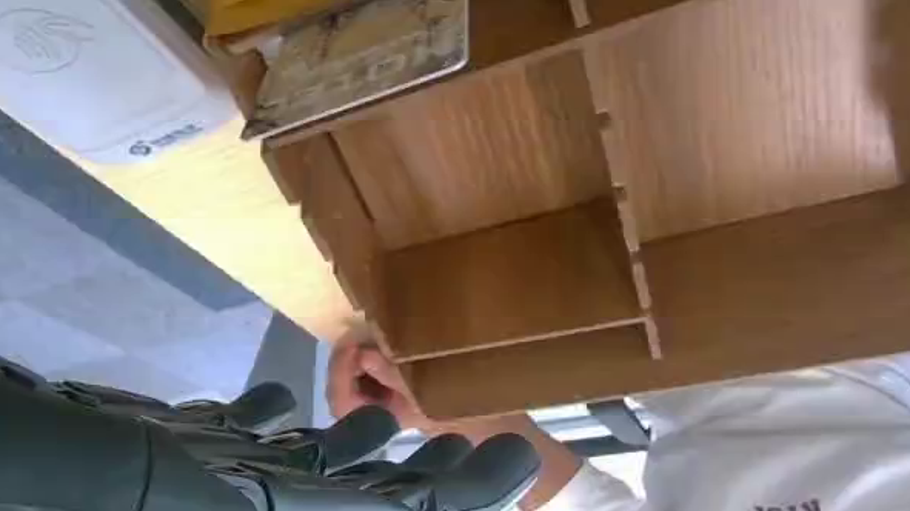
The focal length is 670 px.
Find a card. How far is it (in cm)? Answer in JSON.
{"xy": [368, 48], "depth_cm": 15.8}
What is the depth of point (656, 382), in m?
0.251
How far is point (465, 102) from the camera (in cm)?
24.3
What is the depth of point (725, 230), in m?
0.266
